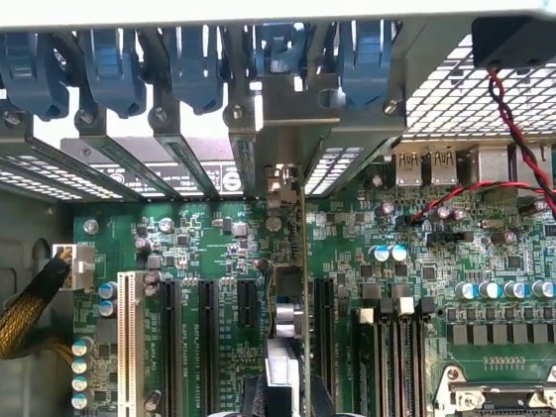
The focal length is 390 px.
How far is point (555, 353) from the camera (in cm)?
20.5
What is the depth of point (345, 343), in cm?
20.9
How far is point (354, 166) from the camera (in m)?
0.145
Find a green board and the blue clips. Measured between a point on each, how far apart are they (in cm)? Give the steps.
Green board: pixel (182, 238), depth ≈ 21.4 cm
Blue clips: pixel (115, 70), depth ≈ 8.9 cm
Difference across the image ≈ 3.8 cm
Depth difference = 21.4 - 8.9 = 12.5 cm
Total distance = √(difference across the image² + depth difference²) = √(3.8² + 12.5²) = 13.1 cm
